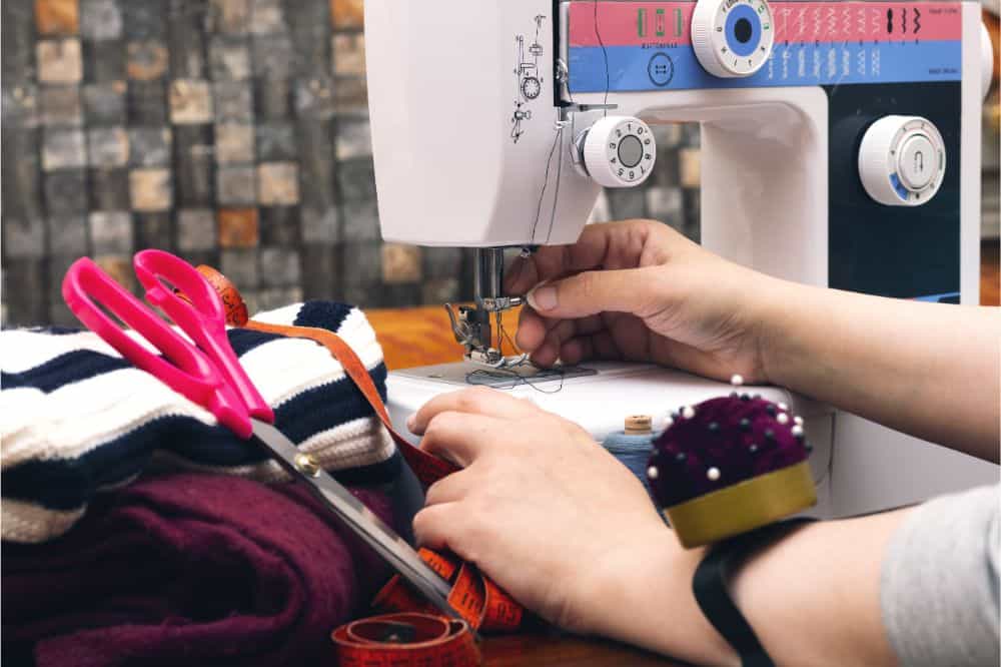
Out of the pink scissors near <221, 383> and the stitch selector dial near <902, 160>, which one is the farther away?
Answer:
The stitch selector dial.
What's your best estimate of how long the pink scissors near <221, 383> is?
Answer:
7.9 inches.
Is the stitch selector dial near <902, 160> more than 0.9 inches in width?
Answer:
Yes.
